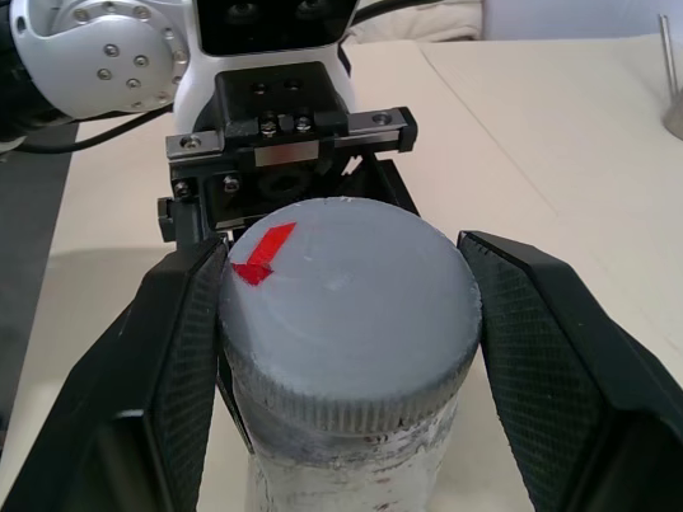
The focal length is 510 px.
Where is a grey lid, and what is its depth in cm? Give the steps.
Location: (346, 295)
Edges: (220, 315), (480, 315)
Size in pixels = 480 - 220 = 260 px
Actual size ~ 4.6 cm
Distance from the camera = focal length * actual size / size in pixels = 510 * 4.6 / 260 = 9.0 cm
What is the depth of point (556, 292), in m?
0.073
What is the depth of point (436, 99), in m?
0.542
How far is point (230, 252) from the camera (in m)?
0.101
